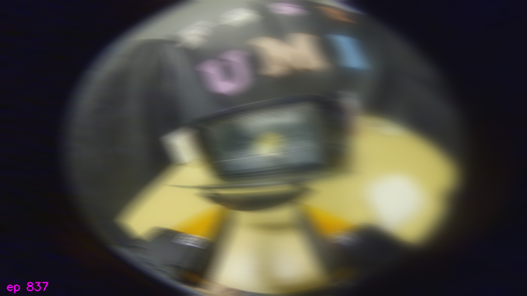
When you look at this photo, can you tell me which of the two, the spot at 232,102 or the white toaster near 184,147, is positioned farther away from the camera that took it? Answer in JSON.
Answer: {"estimate": "spot at 232,102"}
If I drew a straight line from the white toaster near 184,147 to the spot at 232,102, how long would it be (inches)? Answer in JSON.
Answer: {"estimate_in": 17.3}
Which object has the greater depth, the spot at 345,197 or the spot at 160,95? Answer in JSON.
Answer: {"estimate": "spot at 160,95"}
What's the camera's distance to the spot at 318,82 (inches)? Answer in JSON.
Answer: {"estimate_in": 23.8}
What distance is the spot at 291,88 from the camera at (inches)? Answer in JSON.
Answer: {"estimate_in": 25.7}
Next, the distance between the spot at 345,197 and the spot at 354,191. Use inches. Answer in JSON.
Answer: {"estimate_in": 1.0}
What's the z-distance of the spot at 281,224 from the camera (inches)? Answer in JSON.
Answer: {"estimate_in": 8.1}
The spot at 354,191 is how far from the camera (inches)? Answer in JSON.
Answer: {"estimate_in": 8.9}
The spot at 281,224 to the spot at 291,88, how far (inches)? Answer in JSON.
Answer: {"estimate_in": 28.4}
